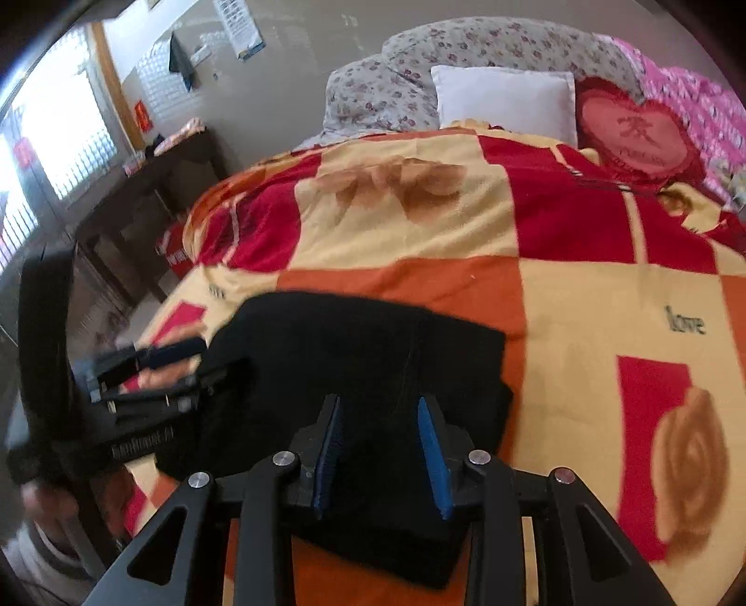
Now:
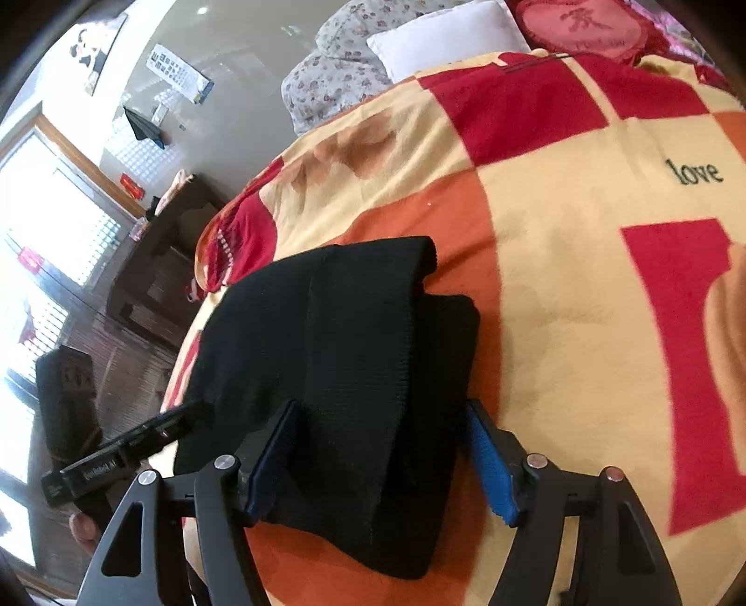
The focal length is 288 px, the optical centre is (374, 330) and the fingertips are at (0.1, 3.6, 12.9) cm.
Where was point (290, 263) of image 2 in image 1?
[374, 306]
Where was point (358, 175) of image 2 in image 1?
[408, 217]
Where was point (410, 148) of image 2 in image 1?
[468, 215]
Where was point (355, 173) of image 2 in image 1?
[405, 213]
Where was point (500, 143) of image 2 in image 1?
[546, 245]
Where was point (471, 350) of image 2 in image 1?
[502, 425]
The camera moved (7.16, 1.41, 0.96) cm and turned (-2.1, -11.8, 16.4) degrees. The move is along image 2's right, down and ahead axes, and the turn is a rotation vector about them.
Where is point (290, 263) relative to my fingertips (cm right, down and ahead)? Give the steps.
Match in image 1: (374, 306)
Lens distortion: small
Without the rotation = (374, 306) rotated by (2.1, 11.8, -16.4) degrees = (425, 287)
Parallax in x = 425 - 290 = 135 px
Pixels from centre = 425 - 374 = 51 px
Depth = (focal length * move right - pixels from centre * move ahead) / parallax = (288 * 7.16 - 51 * 0.96) / 135 = (2062.08 - 48.96) / 135 = 2013.12 / 135 = 14.9 cm
Right of the camera ≈ -4.6 cm
Down from the camera ≈ -3.6 cm
Offset = (right, down, depth) - fingertips = (-4.6, -3.6, 14.9) - (0.1, 3.6, 12.9) = (-4.7, -7.2, 2.0) cm
Between the fingers? no
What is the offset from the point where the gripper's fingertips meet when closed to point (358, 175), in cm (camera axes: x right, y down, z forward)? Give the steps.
Match in image 1: (408, 217)
Lens distortion: noticeable, but triangulation still works here
Without the rotation = (408, 217) rotated by (2.1, 11.8, -16.4) degrees = (433, 187)
Parallax in x = 433 - 358 = 75 px
Pixels from centre = 433 - 374 = 59 px
Depth = (focal length * move right - pixels from centre * move ahead) / parallax = (288 * 7.16 - 59 * 0.96) / 75 = (2062.08 - 56.64) / 75 = 2005.44 / 75 = 26.7 cm
Right of the camera ≈ -1.7 cm
Down from the camera ≈ -16.0 cm
Offset = (right, down, depth) - fingertips = (-1.7, -16.0, 26.7) - (0.1, 3.6, 12.9) = (-1.8, -19.6, 13.8) cm
Between the fingers? no
